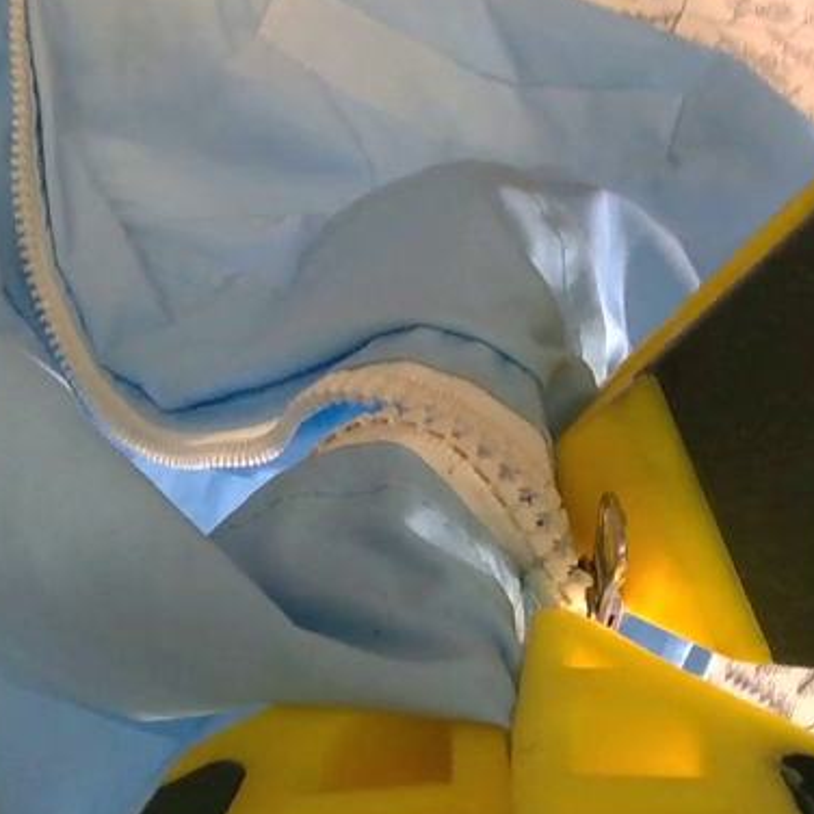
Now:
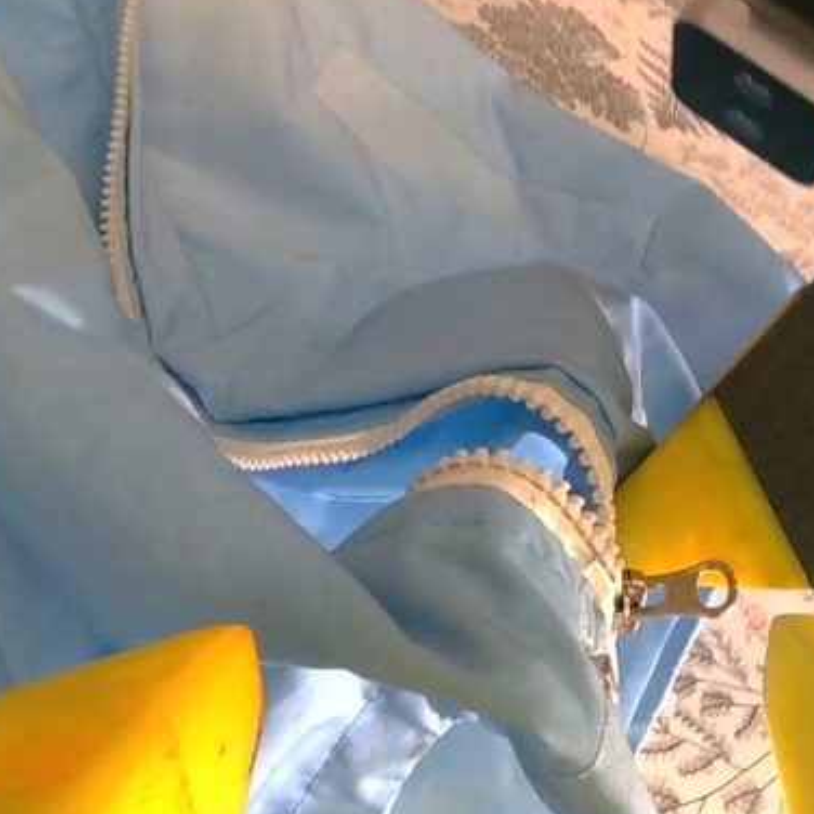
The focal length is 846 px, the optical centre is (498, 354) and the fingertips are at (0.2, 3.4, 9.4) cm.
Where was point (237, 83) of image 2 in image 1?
[167, 43]
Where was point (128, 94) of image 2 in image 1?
[31, 81]
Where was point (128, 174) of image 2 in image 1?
[45, 176]
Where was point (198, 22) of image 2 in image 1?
out of view
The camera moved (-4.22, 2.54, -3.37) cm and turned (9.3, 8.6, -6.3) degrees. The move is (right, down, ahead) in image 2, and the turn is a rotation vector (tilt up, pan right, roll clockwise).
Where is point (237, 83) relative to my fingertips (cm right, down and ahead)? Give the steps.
In image 1: (167, 43)
Lens distortion: small
With the camera's turn undone = (167, 43) rotated by (-9.3, -8.6, 6.3) degrees = (62, 134)
Shift in x = 62 - 237 = -175 px
Pixels from centre = 62 - 498 = -436 px
Depth = (focal length · move right - pixels from centre · move ahead) / shift = (846 · (-4.22) - (-436) · (-3.37)) / (-175) = (-3570.12 - 1469.32) / (-175) = -5039.44 / (-175) = 28.8 cm
Right of the camera = (x - centre x) · depth / focal length = (237 - 498) · 28.8 / 846 = -8.9 cm
Down from the camera = (y - centre y) · depth / focal length = (83 - 354) · 28.8 / 846 = -9.2 cm
Offset = (right, down, depth) - fingertips = (-8.9, -9.2, 28.8) - (0.2, 3.4, 9.4) = (-9.1, -12.6, 19.4) cm
Would the fingertips close on that exact spot? no
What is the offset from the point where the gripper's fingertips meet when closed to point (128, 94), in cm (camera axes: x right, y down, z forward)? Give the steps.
In image 1: (31, 81)
Lens distortion: small
With the camera's turn undone = (31, 81) rotated by (-9.3, -8.6, 6.3) degrees = (-96, 149)
Shift in x = -96 - 128 = -224 px
Pixels from centre = -96 - 498 = -594 px
Depth = (focal length · move right - pixels from centre · move ahead) / shift = (846 · (-4.22) - (-594) · (-3.37)) / (-224) = (-3570.12 - 2001.78) / (-224) = -5571.9 / (-224) = 24.9 cm
Right of the camera = (x - centre x) · depth / focal length = (128 - 498) · 24.9 / 846 = -10.9 cm
Down from the camera = (y - centre y) · depth / focal length = (94 - 354) · 24.9 / 846 = -7.7 cm
Offset = (right, down, depth) - fingertips = (-10.9, -7.7, 24.9) - (0.2, 3.4, 9.4) = (-11.1, -11.1, 15.5) cm
Would the fingertips close on that exact spot? no
